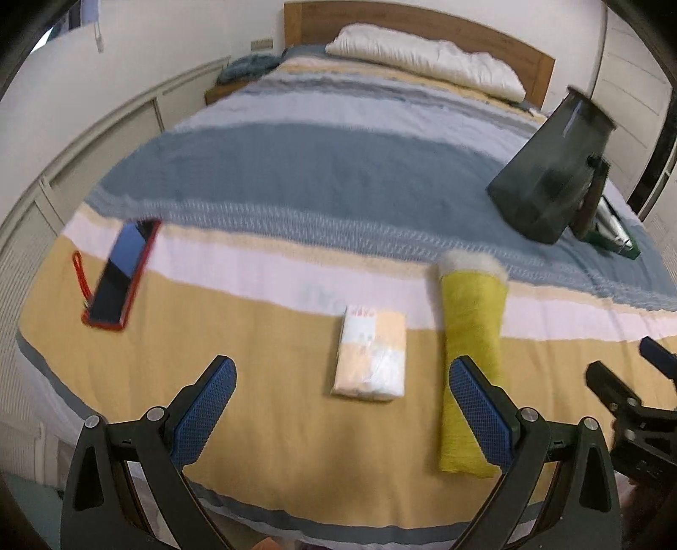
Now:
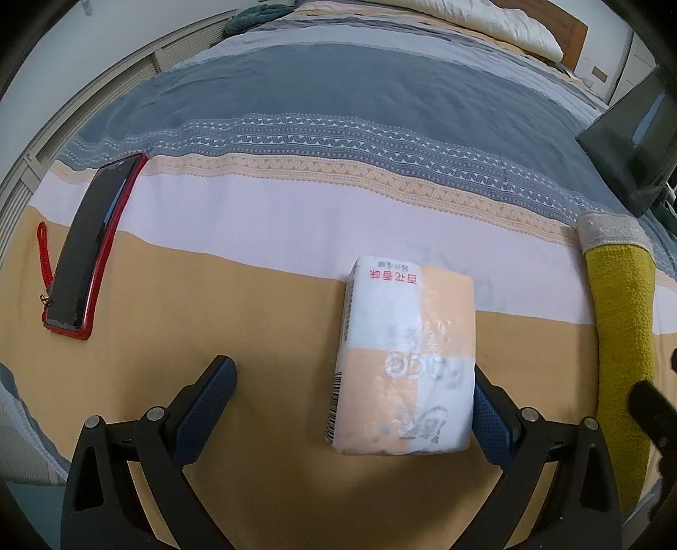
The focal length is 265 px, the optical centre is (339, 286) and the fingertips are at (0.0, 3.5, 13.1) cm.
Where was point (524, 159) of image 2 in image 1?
[403, 220]
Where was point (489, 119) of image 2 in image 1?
[389, 190]
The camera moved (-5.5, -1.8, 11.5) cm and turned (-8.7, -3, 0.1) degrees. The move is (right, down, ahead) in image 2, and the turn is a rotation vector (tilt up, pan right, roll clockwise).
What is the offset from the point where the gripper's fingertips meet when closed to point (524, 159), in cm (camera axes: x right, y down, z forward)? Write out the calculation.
Match in image 1: (403, 220)
Lens distortion: too large to triangulate
Estimated depth ~ 14.5 cm
Right of the camera ~ 13.9 cm
Down from the camera ~ -9.5 cm
From the fingertips = (right, down, depth) - fingertips = (13.9, -9.5, 14.5) - (0.0, 3.5, 13.1) = (13.9, -13.0, 1.4) cm
Between the fingers? no
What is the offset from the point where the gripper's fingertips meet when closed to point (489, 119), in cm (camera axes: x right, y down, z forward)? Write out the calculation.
Match in image 1: (389, 190)
Lens distortion: too large to triangulate
Estimated depth ~ 16.8 cm
Right of the camera ~ 13.0 cm
Down from the camera ~ -14.5 cm
From the fingertips = (right, down, depth) - fingertips = (13.0, -14.5, 16.8) - (0.0, 3.5, 13.1) = (13.0, -18.0, 3.7) cm
Between the fingers? no
